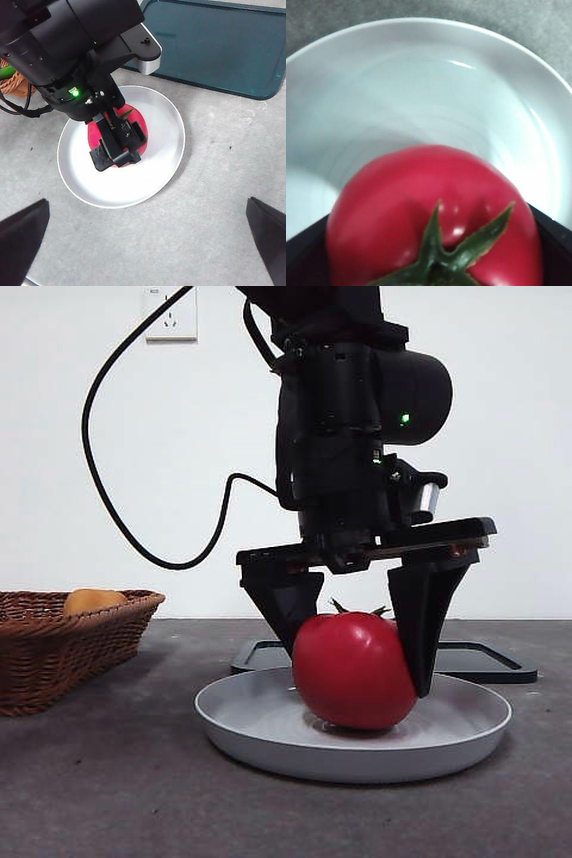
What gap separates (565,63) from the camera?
5.29 inches

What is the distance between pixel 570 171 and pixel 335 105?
0.12 meters

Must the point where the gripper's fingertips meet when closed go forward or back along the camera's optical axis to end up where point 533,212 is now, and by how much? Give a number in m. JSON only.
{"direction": "back", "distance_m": 0.018}

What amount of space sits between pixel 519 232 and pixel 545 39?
0.316ft

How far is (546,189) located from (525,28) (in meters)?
0.09

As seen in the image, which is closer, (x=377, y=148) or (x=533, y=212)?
(x=533, y=212)

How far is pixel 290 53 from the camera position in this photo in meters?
0.12

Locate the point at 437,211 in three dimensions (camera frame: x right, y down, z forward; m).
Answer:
(0.002, 0.019, 0.073)

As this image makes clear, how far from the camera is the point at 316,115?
0.13 metres

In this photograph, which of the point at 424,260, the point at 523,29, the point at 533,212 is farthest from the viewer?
the point at 523,29

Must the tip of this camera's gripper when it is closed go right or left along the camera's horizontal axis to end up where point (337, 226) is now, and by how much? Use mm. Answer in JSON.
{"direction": "left", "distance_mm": 31}

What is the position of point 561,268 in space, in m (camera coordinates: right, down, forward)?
(0.040, 0.038, 0.081)

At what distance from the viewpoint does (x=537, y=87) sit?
12.5cm

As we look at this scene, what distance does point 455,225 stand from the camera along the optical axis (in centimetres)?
7.5

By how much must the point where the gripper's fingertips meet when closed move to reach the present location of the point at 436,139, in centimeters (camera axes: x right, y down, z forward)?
(0.0, -3.1, 1.4)

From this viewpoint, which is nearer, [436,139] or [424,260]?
[424,260]

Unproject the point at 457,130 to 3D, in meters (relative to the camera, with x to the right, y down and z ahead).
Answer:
(0.015, -0.006, 0.137)

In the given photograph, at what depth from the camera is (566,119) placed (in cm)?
12.9

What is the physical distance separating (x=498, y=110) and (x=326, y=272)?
102 mm

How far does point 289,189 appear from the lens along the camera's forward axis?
138 millimetres

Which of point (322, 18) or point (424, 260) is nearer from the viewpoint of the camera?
point (424, 260)

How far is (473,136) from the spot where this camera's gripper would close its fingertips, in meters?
0.04

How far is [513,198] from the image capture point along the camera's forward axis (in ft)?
0.28

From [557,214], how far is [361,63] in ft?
0.43

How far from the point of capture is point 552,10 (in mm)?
127

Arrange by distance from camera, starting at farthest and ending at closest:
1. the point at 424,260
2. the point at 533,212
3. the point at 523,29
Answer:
the point at 523,29, the point at 533,212, the point at 424,260
